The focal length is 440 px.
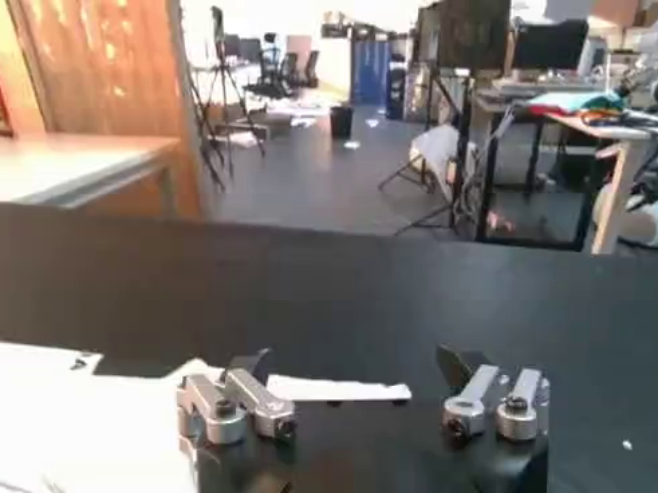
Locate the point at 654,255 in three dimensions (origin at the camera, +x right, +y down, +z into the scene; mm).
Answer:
(1851, 50, 2427)

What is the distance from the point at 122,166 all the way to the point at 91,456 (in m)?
0.89

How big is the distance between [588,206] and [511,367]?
7.255ft

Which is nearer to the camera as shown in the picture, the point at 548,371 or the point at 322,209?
the point at 548,371

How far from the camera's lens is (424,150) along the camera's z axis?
10.664 feet

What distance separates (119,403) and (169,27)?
0.93m

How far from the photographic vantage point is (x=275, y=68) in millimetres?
6592

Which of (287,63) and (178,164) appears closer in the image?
(178,164)

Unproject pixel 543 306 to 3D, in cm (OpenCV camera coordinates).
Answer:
(22.2, 6.2, 44.6)

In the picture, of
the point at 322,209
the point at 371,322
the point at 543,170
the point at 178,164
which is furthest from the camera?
the point at 543,170

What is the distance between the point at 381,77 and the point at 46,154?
21.757 ft

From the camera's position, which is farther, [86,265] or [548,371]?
[86,265]

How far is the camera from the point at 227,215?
10.217ft

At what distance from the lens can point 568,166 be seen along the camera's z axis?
3.73m

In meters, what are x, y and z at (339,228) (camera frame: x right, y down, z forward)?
(0.071, -0.116, 2.860)

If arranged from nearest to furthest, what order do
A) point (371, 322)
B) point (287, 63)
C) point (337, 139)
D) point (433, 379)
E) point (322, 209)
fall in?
point (433, 379), point (371, 322), point (322, 209), point (337, 139), point (287, 63)

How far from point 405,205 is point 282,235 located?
8.762 feet

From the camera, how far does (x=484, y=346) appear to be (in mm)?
389

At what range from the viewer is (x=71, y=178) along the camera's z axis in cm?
89.6

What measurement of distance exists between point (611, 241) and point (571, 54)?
2.78 metres

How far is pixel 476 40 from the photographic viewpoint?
2.01 m

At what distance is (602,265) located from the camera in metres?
0.52

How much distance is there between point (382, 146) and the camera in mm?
5026
